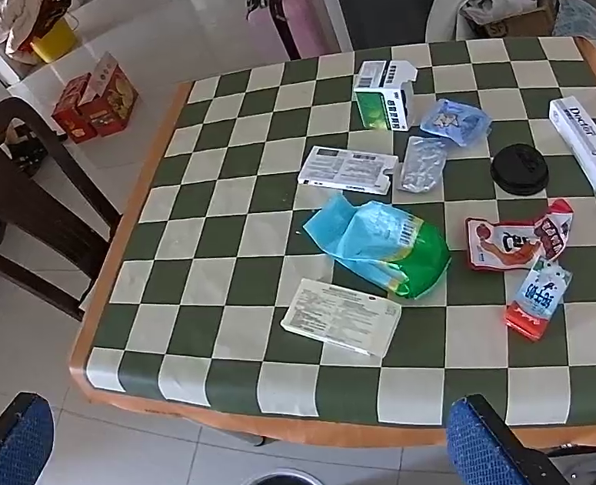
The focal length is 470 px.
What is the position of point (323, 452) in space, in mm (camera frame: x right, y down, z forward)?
(78, 561, 1187)

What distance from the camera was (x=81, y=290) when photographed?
1795mm

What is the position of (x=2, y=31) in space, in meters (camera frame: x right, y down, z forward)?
(-2.262, -1.701, 2.922)

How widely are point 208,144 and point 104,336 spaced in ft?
1.321

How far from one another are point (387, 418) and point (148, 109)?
88.89 inches

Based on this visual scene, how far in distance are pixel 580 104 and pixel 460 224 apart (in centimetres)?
29.7

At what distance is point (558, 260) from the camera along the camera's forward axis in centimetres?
54.4

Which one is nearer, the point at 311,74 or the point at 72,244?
the point at 311,74

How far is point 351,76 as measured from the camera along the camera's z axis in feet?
2.826

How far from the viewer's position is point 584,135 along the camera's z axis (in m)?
0.594

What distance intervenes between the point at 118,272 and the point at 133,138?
1703 mm

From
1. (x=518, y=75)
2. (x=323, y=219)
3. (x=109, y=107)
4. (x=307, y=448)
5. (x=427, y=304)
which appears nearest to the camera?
(x=427, y=304)

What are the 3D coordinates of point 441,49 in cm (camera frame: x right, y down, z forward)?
(28.4, -37.3, 83.9)

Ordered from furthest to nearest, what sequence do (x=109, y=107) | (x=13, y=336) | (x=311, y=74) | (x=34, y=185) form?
(x=109, y=107) → (x=13, y=336) → (x=34, y=185) → (x=311, y=74)

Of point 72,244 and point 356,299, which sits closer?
point 356,299

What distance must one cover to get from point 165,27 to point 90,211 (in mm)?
1627

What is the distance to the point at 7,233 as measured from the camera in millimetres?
2200

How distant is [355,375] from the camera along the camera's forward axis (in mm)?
543

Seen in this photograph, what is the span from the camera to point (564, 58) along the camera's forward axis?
2.407 ft

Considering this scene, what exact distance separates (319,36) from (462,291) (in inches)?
57.62

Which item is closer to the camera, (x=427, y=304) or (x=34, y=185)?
(x=427, y=304)

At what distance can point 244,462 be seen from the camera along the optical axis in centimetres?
122.6

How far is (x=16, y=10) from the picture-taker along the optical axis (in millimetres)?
2865
